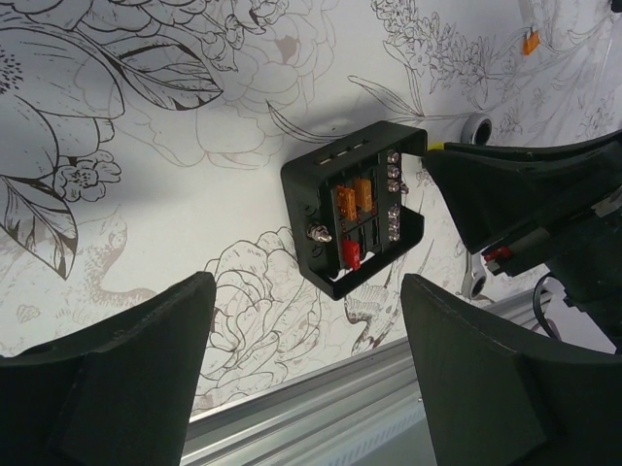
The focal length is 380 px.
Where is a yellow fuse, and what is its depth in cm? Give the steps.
Position in the image: (362, 184)
Edges: (362, 179), (365, 211)
Apparent span = √((365 − 362)² + (211 − 179)²) = 32 px
Real span ≈ 1.9 cm
Distance = focal length × real span ÷ apparent span = 380 × 1.9 ÷ 32 = 22.6 cm
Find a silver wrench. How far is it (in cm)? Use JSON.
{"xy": [473, 282], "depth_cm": 43.1}
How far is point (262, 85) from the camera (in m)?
0.186
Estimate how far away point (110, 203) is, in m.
0.162
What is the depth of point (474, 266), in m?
0.422
